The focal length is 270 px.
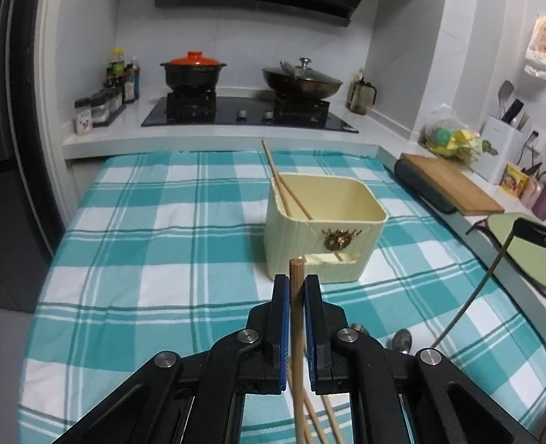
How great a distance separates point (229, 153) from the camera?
2.416 ft

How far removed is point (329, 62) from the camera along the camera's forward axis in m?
1.149

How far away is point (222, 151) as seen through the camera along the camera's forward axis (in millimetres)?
737

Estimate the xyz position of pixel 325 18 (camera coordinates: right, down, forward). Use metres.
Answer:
(0.231, -0.962, 0.984)

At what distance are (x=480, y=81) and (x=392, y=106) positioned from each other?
0.431 metres

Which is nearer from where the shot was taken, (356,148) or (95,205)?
(95,205)

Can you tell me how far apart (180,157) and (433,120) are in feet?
3.037

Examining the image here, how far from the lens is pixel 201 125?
76.1 centimetres

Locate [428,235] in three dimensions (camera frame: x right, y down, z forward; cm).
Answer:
(35.6, 3.2, 54.1)

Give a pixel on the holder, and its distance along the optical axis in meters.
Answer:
(324, 226), 0.333 meters

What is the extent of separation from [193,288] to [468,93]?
117.7 centimetres

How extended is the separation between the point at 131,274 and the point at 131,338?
111 millimetres

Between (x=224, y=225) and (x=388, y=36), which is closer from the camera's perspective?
(x=224, y=225)

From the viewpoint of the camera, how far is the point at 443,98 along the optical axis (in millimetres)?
857

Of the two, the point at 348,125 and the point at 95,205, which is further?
the point at 348,125

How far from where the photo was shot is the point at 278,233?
35.2 centimetres

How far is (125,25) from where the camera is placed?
32.15 inches

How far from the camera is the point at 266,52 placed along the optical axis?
106.9cm
